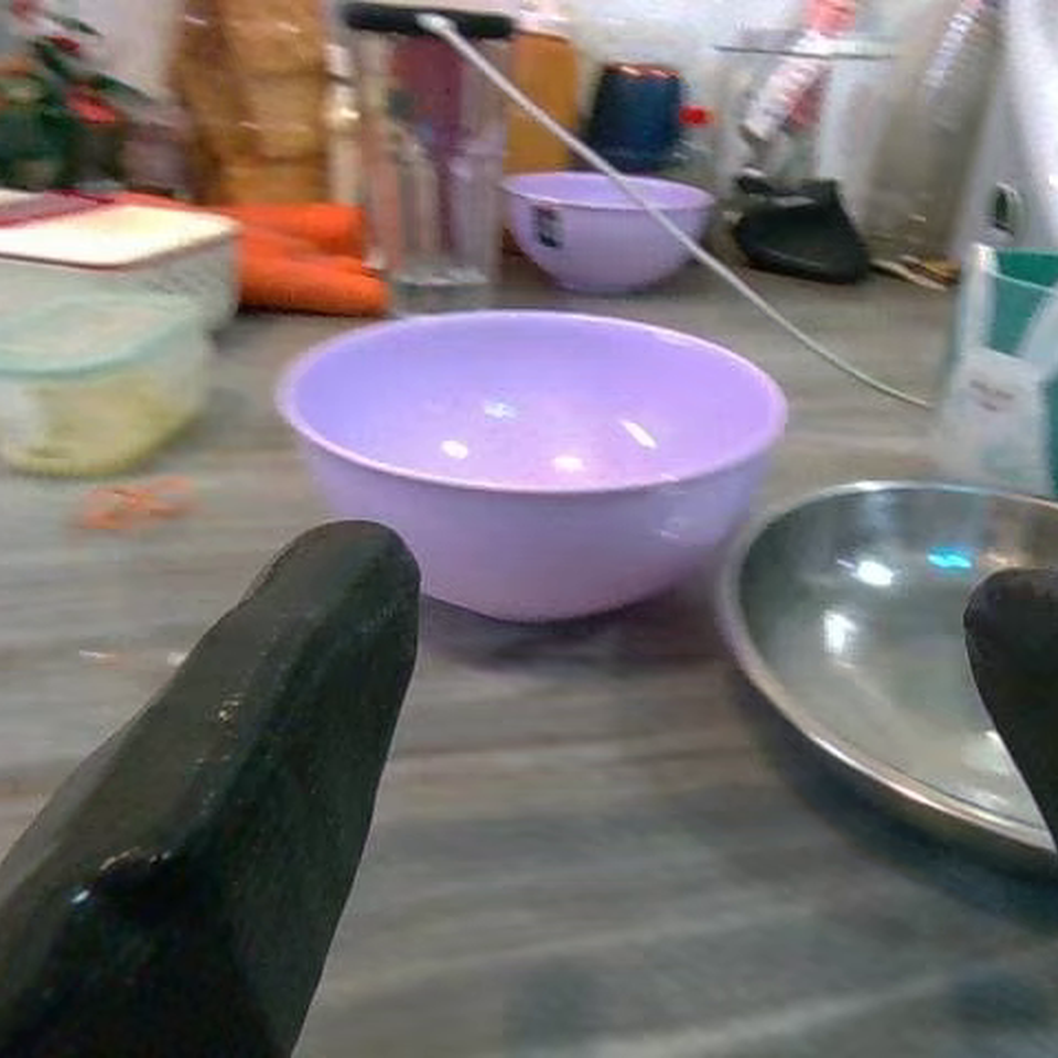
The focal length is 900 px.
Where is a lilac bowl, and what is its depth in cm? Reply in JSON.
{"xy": [527, 439], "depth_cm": 31.1}
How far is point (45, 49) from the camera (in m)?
0.545
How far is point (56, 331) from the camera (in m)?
0.324
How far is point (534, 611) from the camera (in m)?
0.239
